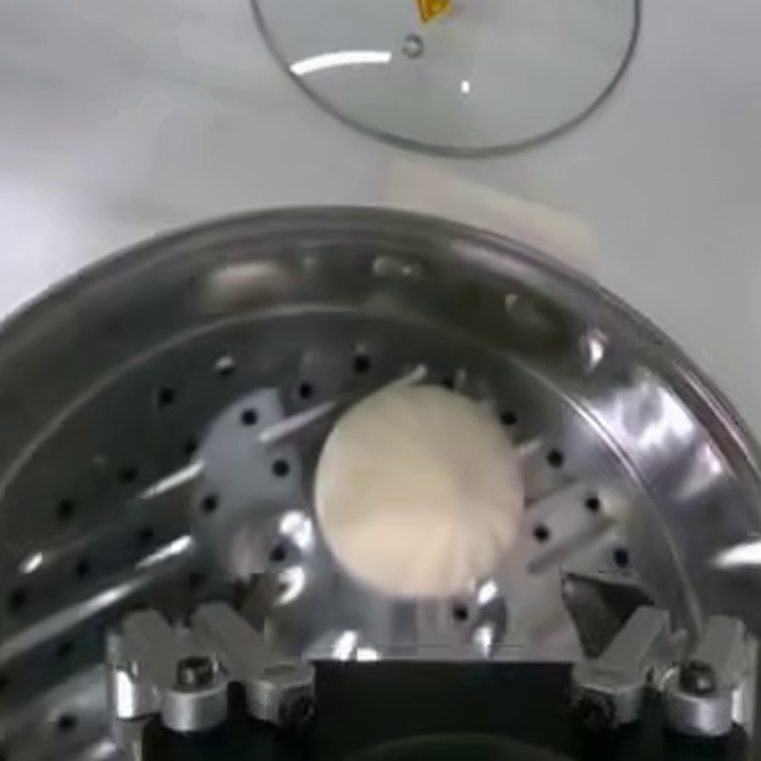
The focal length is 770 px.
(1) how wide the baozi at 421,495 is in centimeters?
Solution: 7.4 cm
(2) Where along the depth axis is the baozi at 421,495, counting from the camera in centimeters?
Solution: 25.0 cm
